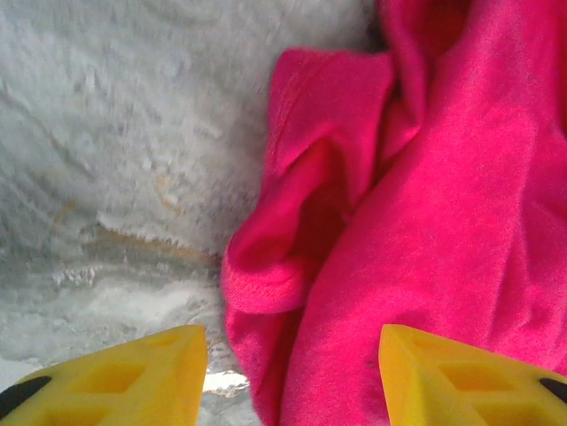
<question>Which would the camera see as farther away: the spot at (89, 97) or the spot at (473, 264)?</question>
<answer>the spot at (473, 264)</answer>
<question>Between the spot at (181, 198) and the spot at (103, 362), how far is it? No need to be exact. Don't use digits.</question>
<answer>three inches</answer>
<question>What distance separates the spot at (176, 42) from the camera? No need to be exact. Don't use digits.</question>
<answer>five inches</answer>
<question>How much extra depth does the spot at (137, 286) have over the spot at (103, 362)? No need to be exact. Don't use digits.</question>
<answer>two inches</answer>
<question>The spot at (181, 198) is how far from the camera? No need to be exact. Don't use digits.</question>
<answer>five inches</answer>
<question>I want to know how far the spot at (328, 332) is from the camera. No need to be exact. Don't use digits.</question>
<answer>five inches</answer>
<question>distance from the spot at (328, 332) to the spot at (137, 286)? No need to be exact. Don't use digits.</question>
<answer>three inches</answer>
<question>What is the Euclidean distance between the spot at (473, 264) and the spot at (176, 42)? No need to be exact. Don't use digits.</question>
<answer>six inches</answer>
